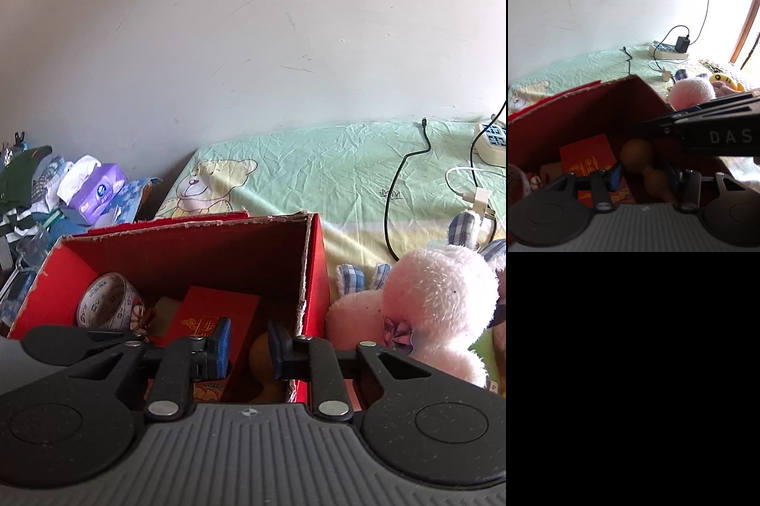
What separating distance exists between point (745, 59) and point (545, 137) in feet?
6.13

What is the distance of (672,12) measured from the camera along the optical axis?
508 mm

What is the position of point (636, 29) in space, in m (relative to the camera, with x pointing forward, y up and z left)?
(0.513, 0.413, 0.000)

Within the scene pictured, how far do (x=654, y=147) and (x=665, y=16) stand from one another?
0.62 metres

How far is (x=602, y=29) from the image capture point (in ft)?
1.47

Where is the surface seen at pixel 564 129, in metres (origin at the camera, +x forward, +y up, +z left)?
(0.188, -0.004, 0.099)

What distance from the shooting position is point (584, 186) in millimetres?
89

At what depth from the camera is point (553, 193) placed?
0.211ft

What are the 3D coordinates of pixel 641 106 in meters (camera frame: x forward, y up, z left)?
(0.210, 0.028, -0.011)

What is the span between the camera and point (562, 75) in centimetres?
39.9

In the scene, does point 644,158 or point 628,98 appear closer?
point 644,158

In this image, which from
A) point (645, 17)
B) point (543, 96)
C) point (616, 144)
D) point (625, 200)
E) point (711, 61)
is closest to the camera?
point (625, 200)

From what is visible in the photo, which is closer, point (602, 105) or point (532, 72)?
point (602, 105)

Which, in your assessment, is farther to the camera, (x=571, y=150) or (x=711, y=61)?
(x=711, y=61)

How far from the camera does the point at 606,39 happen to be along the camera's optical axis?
487 millimetres

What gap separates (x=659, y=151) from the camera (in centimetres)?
21.1

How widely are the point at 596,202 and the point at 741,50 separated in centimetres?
161.9

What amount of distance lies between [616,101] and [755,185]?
34.7 cm

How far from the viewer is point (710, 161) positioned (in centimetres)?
12.7

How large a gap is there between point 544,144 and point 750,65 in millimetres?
2402

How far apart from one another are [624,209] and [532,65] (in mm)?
557

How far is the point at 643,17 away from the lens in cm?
47.8

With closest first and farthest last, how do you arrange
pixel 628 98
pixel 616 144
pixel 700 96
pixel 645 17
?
pixel 700 96
pixel 628 98
pixel 616 144
pixel 645 17
